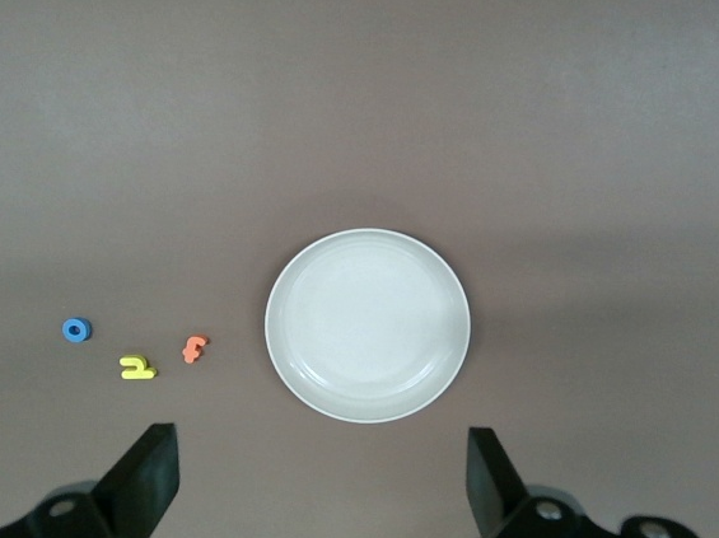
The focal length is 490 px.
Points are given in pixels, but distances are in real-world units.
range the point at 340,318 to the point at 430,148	18.8 centimetres.
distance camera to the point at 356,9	43.6 centimetres.
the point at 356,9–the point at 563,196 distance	25.9 centimetres.
